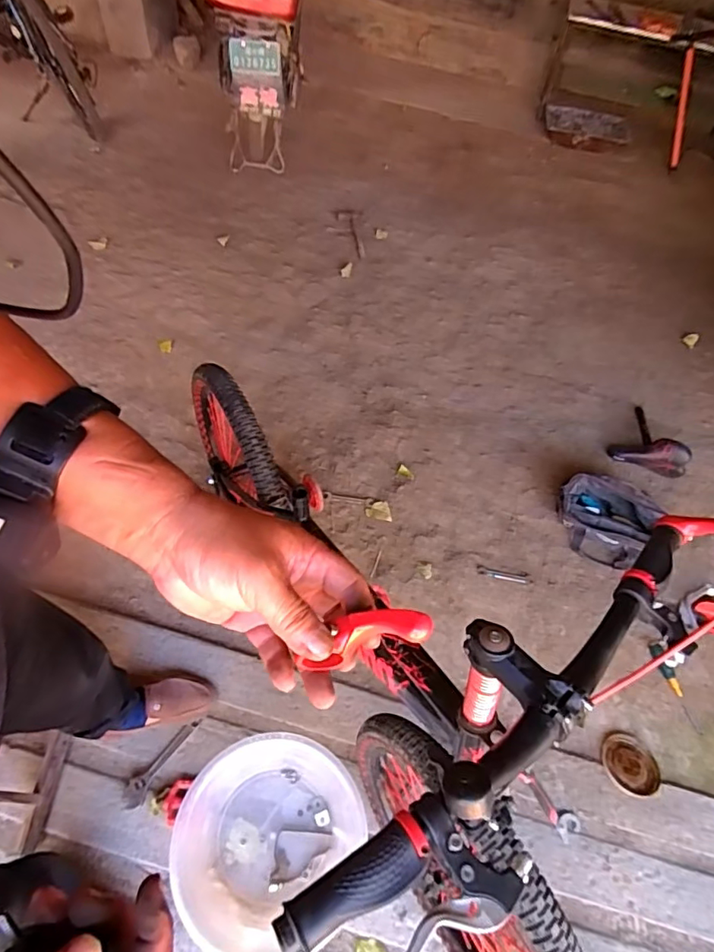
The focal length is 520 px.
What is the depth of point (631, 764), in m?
1.17
